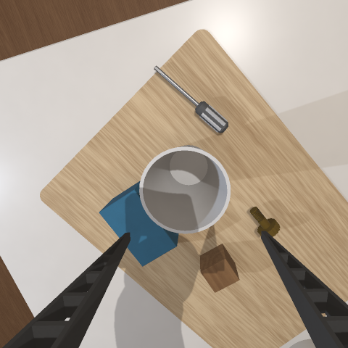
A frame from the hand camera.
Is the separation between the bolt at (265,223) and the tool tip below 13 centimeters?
No
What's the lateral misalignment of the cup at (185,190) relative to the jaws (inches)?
0.5 inches left
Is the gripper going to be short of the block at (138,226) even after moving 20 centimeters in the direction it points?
No
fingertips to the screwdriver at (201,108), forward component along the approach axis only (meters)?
0.148 meters
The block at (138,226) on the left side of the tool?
Yes
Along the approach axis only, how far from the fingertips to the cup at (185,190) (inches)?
5.7 inches
